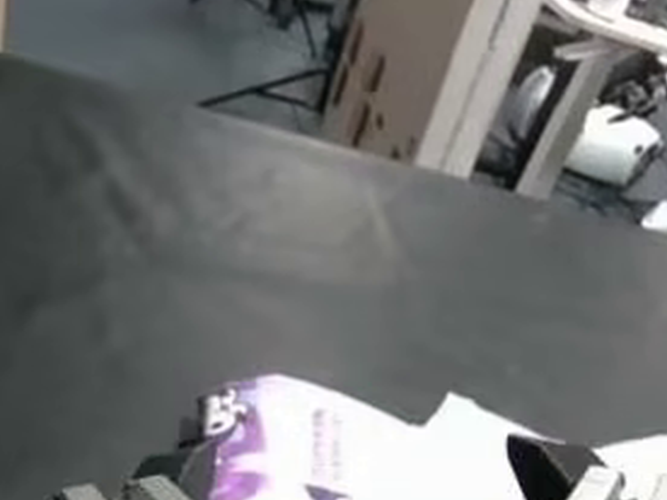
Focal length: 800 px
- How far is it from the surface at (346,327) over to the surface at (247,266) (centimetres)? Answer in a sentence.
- Going straight from the surface at (346,327) to the surface at (247,266) covers 6.7 cm.
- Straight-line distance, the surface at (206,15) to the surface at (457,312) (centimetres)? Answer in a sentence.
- distance from the surface at (206,15) to the surface at (457,312) is roughly 295.2 cm
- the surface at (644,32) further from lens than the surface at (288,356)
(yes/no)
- yes
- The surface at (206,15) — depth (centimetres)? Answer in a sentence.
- The distance between the camera and the surface at (206,15) comes out to 321.1 cm.
